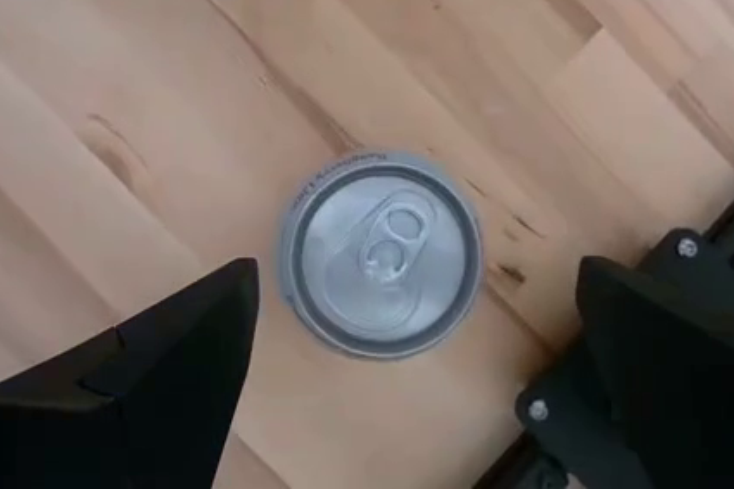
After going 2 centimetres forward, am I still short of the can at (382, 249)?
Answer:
yes
